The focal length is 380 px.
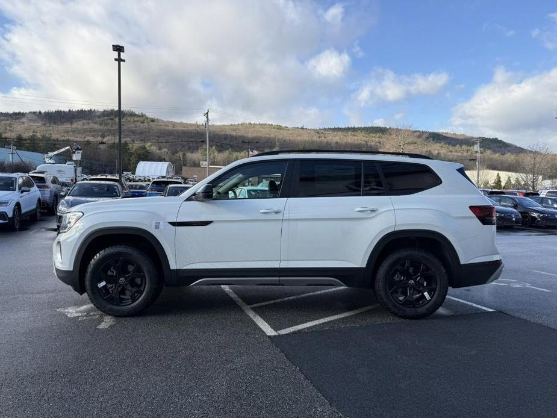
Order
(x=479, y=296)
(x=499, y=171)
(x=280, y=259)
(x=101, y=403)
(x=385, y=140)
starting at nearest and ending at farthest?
(x=101, y=403) → (x=280, y=259) → (x=479, y=296) → (x=385, y=140) → (x=499, y=171)

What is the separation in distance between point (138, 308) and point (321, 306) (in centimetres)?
231

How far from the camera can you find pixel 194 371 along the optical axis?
3229 mm

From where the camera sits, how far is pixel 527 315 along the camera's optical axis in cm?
480

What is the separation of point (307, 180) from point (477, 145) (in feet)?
151

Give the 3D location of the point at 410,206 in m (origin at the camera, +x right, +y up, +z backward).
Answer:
(1.55, 0.02, -4.42)

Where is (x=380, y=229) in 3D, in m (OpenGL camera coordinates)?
(1.17, -0.23, -4.36)

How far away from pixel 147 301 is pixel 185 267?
0.62m

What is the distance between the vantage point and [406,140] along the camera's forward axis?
40281mm

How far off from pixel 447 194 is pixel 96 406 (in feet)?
13.5

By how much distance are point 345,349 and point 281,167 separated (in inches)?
85.2

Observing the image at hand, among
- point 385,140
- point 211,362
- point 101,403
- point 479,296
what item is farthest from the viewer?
point 385,140

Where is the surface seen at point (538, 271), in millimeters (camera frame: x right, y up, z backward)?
(5220, -1263, -7605)

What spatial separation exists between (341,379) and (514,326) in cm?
257

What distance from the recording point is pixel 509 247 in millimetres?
11281

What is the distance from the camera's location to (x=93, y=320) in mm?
4410

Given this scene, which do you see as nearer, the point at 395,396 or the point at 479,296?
the point at 395,396

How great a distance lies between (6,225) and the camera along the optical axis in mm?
11758

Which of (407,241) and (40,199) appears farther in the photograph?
(40,199)

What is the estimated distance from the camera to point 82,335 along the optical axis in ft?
13.0

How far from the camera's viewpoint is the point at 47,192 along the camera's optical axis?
16.8 m

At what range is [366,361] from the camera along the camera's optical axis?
3447 mm

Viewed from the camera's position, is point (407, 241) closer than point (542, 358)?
No
